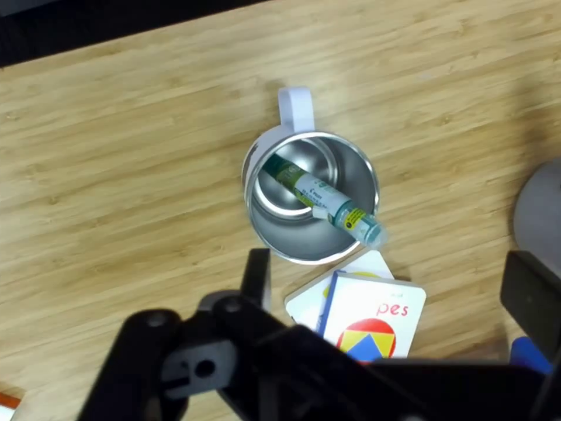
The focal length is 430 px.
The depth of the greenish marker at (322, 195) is 0.29 m.
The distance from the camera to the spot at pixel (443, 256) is 0.41 m.
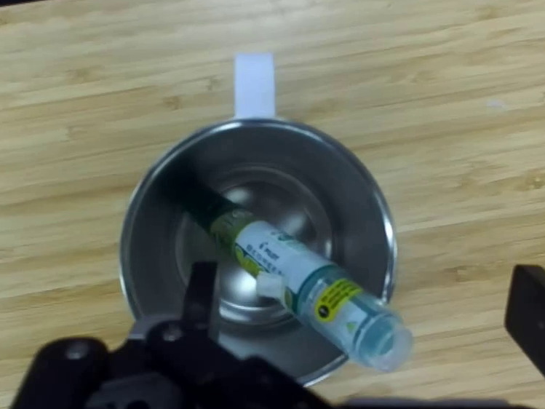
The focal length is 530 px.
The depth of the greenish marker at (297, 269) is 0.17 m.
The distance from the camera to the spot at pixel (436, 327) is 0.26 m.
